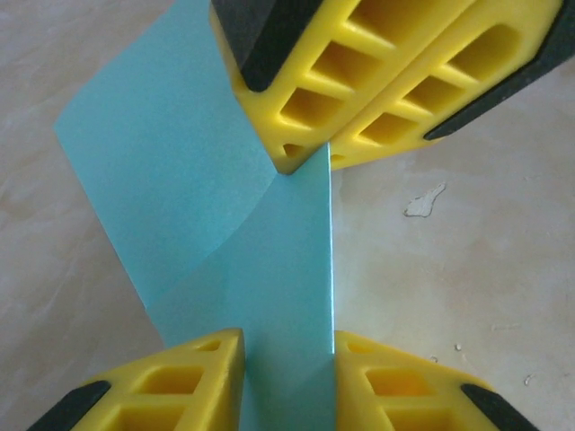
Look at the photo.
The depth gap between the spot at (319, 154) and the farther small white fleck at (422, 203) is 3 centimetres.
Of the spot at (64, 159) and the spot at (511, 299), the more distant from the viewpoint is the spot at (64, 159).
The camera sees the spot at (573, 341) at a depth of 9 centimetres.
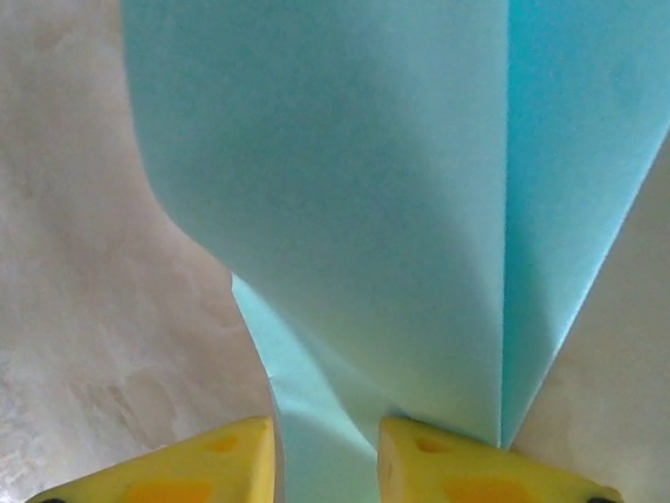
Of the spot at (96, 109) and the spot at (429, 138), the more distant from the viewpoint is the spot at (96, 109).
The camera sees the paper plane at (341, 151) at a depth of 7 centimetres.
